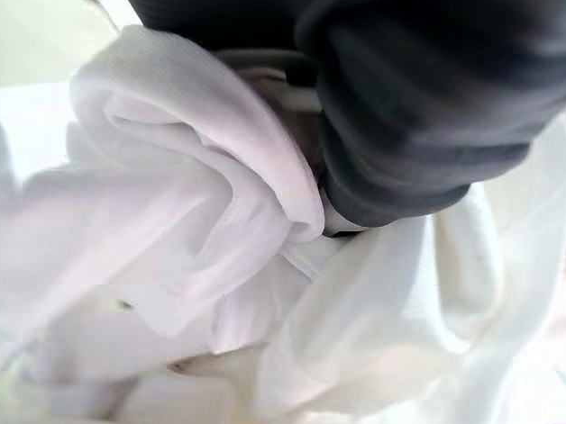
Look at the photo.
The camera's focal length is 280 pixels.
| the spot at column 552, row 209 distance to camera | 109 mm |
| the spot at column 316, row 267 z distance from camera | 92 mm |
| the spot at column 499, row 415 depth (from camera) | 116 mm |
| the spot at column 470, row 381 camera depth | 120 mm |
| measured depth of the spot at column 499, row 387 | 114 mm |
